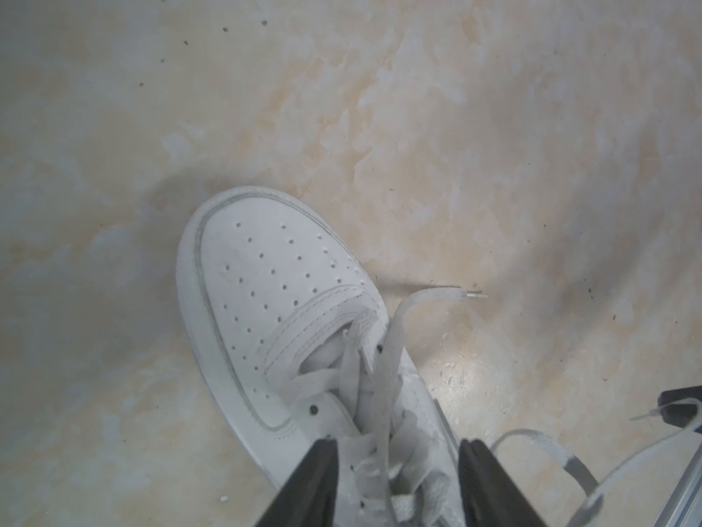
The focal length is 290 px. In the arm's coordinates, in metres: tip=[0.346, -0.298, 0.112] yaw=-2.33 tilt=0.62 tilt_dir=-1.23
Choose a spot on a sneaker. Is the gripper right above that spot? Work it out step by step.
Sneaker: pixel (307, 369)
Spot straight below the gripper: (379, 430)
Error right in the image ≈ -0.024 m
Error up in the image ≈ 0.018 m
Image right, in the arm's axes = (cos(yaw), sin(yaw)) = (cos(-2.33), sin(-2.33)) = (-0.688, -0.725)
Image up, in the arm's axes = (-sin(yaw), cos(yaw)) = (0.725, -0.688)
Move = error right * image right + error up * image up = -0.024 * (-0.688, -0.725) + 0.018 * (0.725, -0.688) = (0.030, 0.005) m
Target = tip + move = (0.346, -0.298) + (0.030, 0.005) = (0.376, -0.293) m
Length of the move = sqrt(0.030^2 + 0.005^2) = 0.030 m
Lined up (within 0.02 m)? 0.030 >= 0.02, so no
